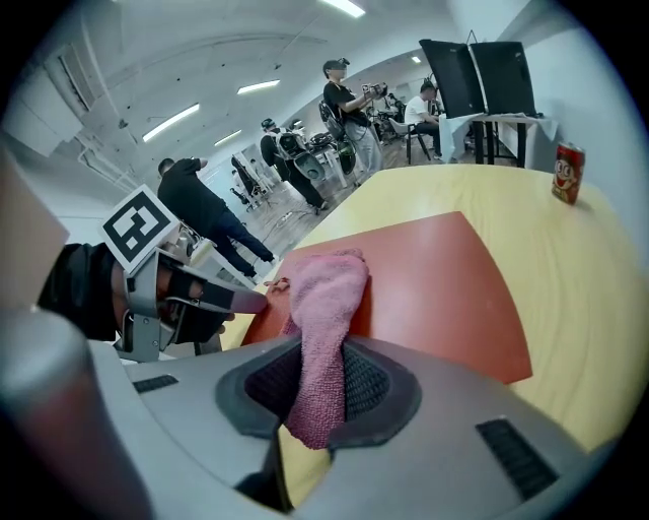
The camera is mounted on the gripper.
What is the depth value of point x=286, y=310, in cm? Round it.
16 centimeters from the camera.
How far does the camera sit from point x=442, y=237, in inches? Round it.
Approximately 5 inches.
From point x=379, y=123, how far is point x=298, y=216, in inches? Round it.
I'd say 144 inches.
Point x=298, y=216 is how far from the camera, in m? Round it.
I'd say 2.53 meters.
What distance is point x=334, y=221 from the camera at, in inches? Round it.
About 13 inches.
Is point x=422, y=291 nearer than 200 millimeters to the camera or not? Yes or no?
yes
